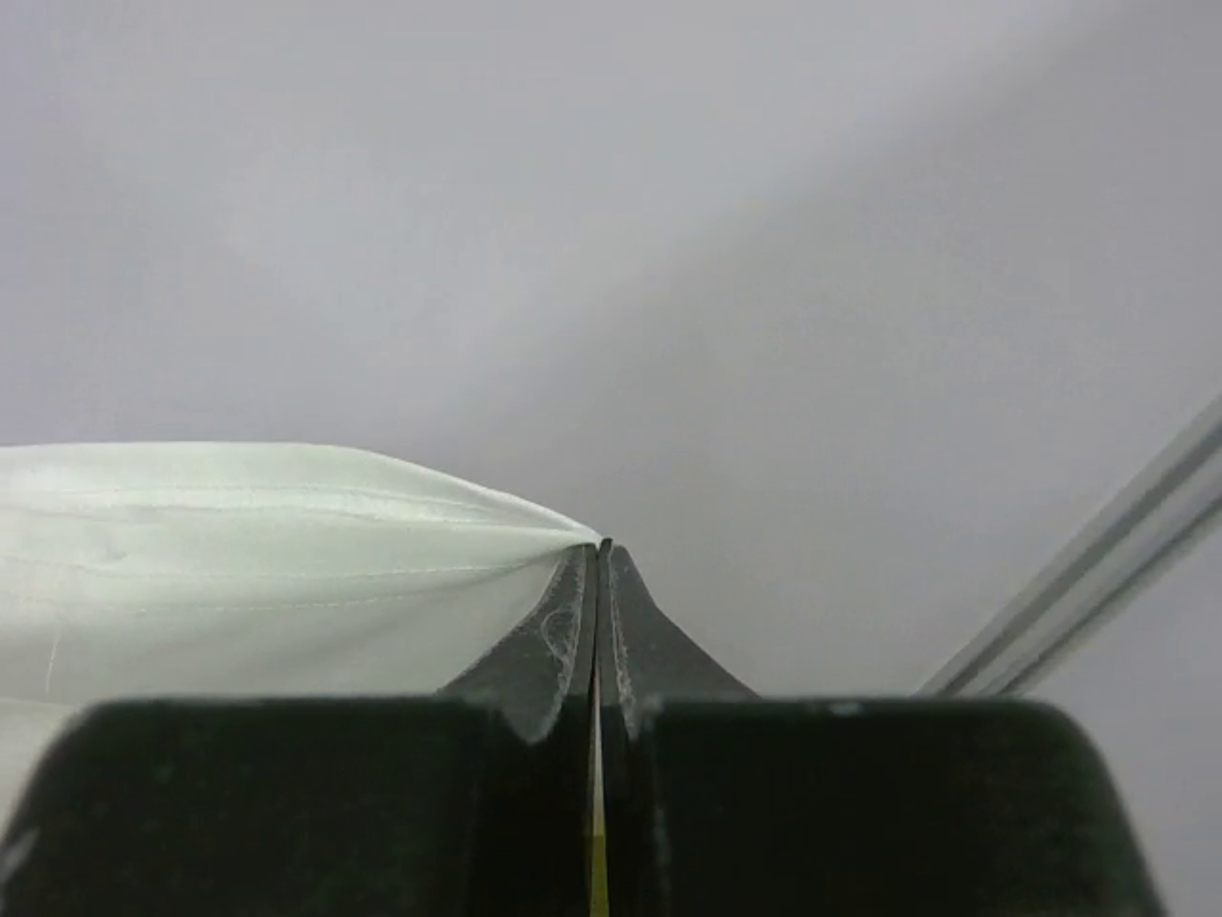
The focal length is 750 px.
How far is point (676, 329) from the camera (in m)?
0.33
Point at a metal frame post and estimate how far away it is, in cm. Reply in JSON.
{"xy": [1089, 574], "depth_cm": 39.4}
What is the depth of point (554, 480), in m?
0.37
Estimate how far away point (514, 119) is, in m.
0.27
